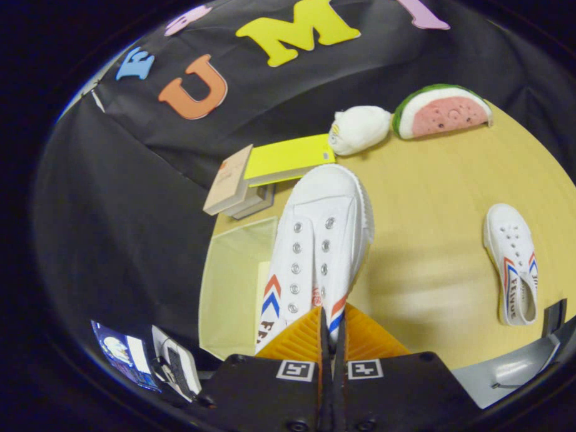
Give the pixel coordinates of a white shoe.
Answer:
(318, 244)

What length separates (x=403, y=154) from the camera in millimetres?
437

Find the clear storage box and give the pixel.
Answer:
[234,287]

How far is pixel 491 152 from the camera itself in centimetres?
26.8

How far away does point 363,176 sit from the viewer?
0.479 m

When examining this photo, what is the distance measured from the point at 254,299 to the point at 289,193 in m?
0.352

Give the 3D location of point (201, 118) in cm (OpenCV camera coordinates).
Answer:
(-41.1, -48.1, 72.1)

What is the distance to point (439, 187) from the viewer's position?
33.3 cm

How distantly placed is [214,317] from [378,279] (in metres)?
0.348

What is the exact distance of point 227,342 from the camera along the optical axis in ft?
1.108

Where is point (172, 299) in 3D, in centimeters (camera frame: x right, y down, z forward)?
(-65.1, 47.7, 84.6)

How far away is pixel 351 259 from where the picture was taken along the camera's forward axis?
0.120 meters

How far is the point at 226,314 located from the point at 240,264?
0.149 meters

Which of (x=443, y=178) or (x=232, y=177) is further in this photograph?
(x=232, y=177)

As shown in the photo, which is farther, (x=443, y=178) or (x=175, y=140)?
(x=175, y=140)

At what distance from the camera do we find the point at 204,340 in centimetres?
30.3

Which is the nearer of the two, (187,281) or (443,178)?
(443,178)

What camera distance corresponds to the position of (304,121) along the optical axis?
708 mm

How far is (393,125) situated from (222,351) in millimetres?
748
